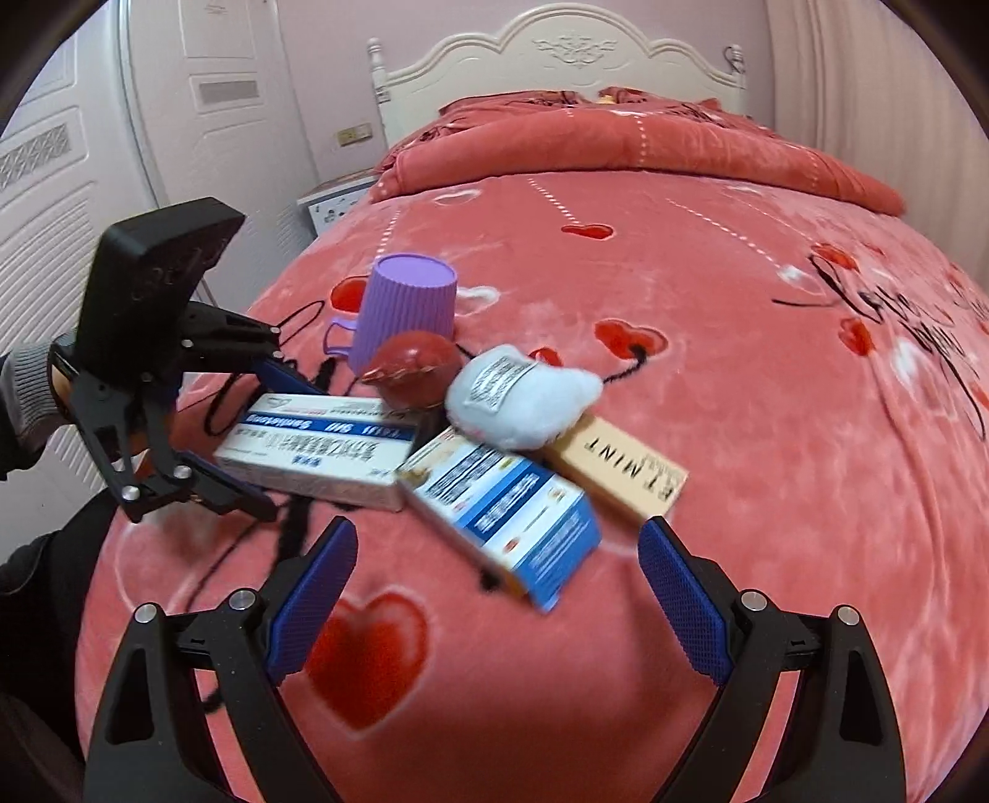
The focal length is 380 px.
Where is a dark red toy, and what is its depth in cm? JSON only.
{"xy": [414, 367], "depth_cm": 15.4}
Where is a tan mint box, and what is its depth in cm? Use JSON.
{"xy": [619, 469], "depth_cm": 13.8}
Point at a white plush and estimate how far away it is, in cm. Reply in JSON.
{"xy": [523, 395], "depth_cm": 13.8}
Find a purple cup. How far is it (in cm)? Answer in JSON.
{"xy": [407, 311], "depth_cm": 21.1}
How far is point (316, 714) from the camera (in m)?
0.098
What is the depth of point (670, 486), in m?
0.129
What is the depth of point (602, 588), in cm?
12.4
